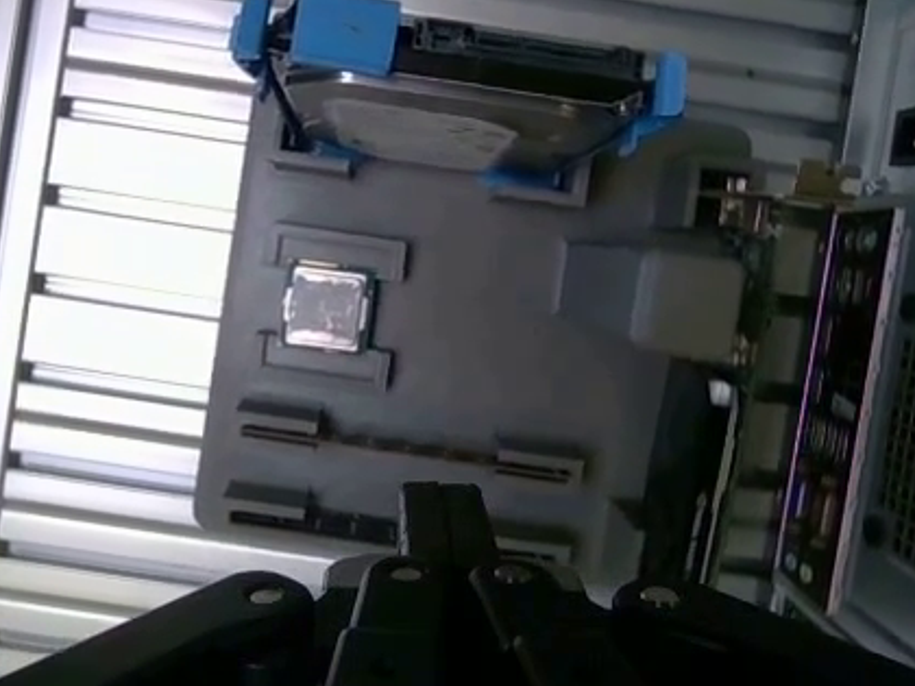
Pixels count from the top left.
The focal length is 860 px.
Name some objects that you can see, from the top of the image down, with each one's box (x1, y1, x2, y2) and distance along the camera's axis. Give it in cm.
1. gray plastic tray: [196, 105, 749, 584], 37.0 cm
2. silver CPU processor: [281, 261, 373, 355], 35.9 cm

